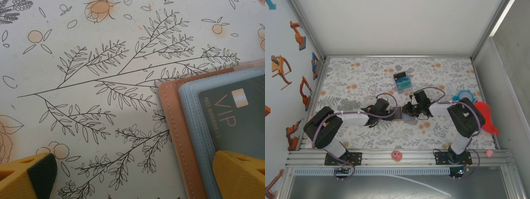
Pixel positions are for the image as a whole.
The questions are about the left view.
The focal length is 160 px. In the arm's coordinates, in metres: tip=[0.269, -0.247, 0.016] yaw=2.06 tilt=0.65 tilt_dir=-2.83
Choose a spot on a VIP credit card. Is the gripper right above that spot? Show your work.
VIP credit card: pixel (231, 116)
Going straight down, the gripper lands at: (132, 157)
Error right in the image ≈ 0.061 m
Error up in the image ≈ 0.024 m
Image right, in the arm's axes = (cos(yaw), sin(yaw)) = (cos(2.06), sin(2.06)) = (-0.470, 0.883)
Image up, in the arm's axes = (-sin(yaw), cos(yaw)) = (-0.883, -0.470)
Move = error right · image right + error up · image up = 0.061 · (-0.470, 0.883) + 0.024 · (-0.883, -0.470) = (-0.050, 0.043) m
Goal = tip + move = (0.269, -0.247) + (-0.050, 0.043) = (0.219, -0.204) m
Length of the move = √((-0.050)² + 0.043²) = 0.066 m
Lined up (within 0.02 m)? 0.066 ≥ 0.02, so no
